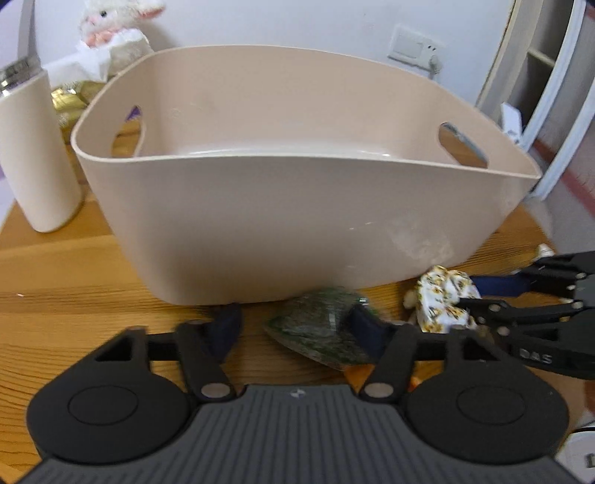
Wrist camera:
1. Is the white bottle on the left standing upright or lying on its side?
It is standing upright.
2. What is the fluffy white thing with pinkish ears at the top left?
A stuffed toy animal
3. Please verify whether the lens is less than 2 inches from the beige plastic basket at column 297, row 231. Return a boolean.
False
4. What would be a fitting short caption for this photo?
Robot grippers handling small wrapped items beside a tub
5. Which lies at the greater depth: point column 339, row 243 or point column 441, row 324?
Point column 441, row 324.
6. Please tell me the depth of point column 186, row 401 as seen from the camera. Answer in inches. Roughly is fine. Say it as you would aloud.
Two inches.
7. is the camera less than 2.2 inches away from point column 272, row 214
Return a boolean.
False
